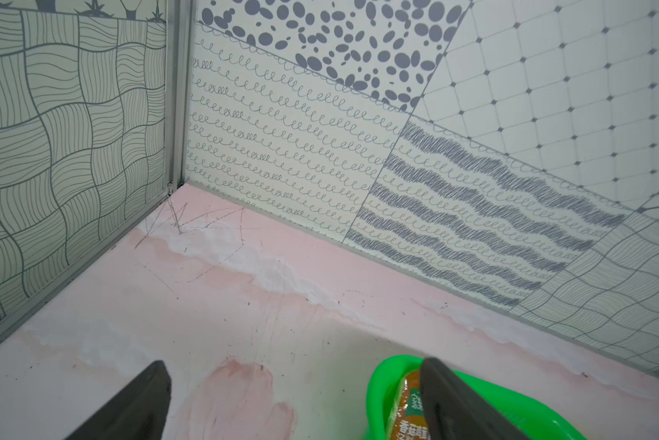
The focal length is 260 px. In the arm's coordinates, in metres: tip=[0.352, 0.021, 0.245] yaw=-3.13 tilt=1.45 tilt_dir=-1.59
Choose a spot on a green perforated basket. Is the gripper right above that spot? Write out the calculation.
Green perforated basket: at (540, 423)
Going straight down, the gripper lands: below the picture
Gap right in the picture: about 0.323 m
Gap up in the picture: about 0.071 m
Picture right, in the arm's axes = (cos(yaw), sin(yaw)) = (cos(-3.13), sin(-3.13)) = (-1.000, -0.012)
Picture up, in the arm's axes = (-sin(yaw), cos(yaw)) = (0.012, -1.000)
Move = gap right * picture right + gap up * picture up = 0.323 * (-1.000, -0.012) + 0.071 * (0.012, -1.000) = (-0.322, -0.075) m
Target = tip + move = (0.352, 0.021) + (-0.322, -0.075) = (0.030, -0.054) m
Distance to move = sqrt((-0.322)^2 + (-0.075)^2) = 0.331 m
Lined up (within 0.02 m)? 0.331 >= 0.02, so no
